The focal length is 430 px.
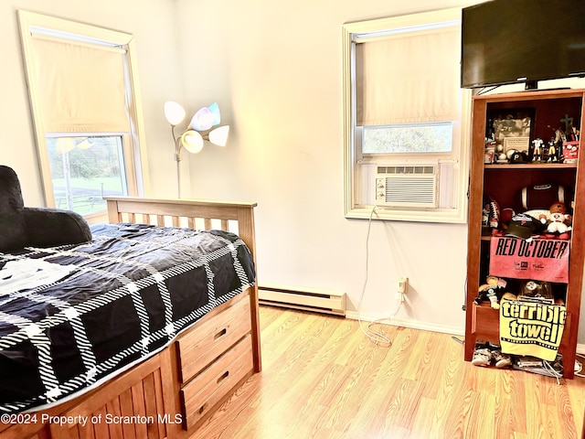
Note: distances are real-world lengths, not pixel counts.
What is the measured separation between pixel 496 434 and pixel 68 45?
3078 millimetres

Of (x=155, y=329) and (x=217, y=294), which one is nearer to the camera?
(x=155, y=329)

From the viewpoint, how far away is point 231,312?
6.97 feet

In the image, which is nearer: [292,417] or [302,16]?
[292,417]

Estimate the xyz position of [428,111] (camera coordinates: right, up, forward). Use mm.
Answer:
(851, 679, 2684)

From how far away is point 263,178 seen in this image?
3242mm

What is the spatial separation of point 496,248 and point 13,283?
2243 millimetres

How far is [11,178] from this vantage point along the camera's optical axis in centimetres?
212

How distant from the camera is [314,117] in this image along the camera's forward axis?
298cm

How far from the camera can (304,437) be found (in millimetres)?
1887

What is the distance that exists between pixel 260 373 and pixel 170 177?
175cm

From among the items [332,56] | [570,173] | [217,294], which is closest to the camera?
[217,294]

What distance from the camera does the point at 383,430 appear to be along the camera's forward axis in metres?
1.92

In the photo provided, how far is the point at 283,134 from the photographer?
3100mm

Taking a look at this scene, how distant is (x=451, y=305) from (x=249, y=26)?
2371mm

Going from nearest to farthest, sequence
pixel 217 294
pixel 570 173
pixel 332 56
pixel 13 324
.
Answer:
pixel 13 324
pixel 217 294
pixel 570 173
pixel 332 56

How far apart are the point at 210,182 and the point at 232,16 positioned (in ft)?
4.07

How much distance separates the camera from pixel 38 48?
2.42 metres

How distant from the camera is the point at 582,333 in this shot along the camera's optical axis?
2.50 meters

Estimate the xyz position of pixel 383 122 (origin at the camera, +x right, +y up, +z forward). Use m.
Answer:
(0.60, 0.64, 2.82)

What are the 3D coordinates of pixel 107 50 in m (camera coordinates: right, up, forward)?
(-1.22, 1.11, 2.82)

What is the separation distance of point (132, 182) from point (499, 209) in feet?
8.11
